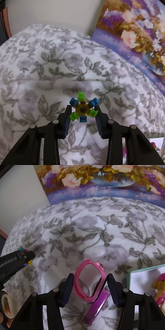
What's the depth to the purple translucent case located at 98,305? 108 mm
I'd like to know which is nearer the camera: the point at 123,204 or the pink rubbery wristband watch located at 90,281. The pink rubbery wristband watch located at 90,281
Any idea how far the point at 86,219 is from the white mint-edged tray located at 145,273? 193 mm
